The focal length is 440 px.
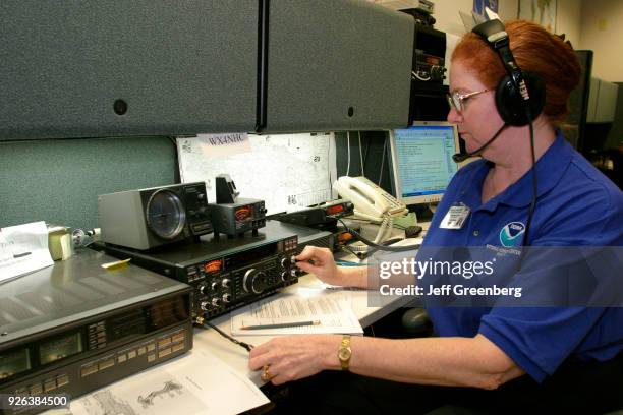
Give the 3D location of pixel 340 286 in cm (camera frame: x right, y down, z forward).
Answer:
(7, 19, 108)

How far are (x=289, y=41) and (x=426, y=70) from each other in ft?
2.36

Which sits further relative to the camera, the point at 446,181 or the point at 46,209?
the point at 446,181

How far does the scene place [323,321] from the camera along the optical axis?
890 mm

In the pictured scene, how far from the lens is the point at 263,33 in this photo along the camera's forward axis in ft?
3.49

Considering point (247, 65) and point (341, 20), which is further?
point (341, 20)

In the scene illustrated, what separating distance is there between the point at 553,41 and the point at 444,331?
1.94 feet

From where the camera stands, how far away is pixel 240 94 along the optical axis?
104cm

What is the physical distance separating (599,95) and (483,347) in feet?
10.1

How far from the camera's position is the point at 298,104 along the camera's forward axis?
3.84ft

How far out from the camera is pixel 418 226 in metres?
1.56

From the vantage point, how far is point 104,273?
33.7 inches

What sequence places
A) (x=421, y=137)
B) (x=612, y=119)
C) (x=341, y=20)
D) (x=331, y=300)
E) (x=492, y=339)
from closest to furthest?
(x=492, y=339), (x=331, y=300), (x=341, y=20), (x=421, y=137), (x=612, y=119)

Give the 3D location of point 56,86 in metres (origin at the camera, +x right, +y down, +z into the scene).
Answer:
(-0.45, -0.21, 0.78)

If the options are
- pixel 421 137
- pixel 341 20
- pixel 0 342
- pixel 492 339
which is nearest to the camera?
pixel 0 342

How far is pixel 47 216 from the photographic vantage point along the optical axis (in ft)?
3.35

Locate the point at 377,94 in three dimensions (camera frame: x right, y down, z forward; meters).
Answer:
(0.21, -0.36, 1.41)

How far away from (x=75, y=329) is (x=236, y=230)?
0.43 meters

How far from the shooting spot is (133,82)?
2.84ft

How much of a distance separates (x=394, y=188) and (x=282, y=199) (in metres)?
0.46

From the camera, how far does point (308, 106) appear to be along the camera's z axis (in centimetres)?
120

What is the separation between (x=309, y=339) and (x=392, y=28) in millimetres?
1069

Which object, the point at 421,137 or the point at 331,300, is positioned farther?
the point at 421,137
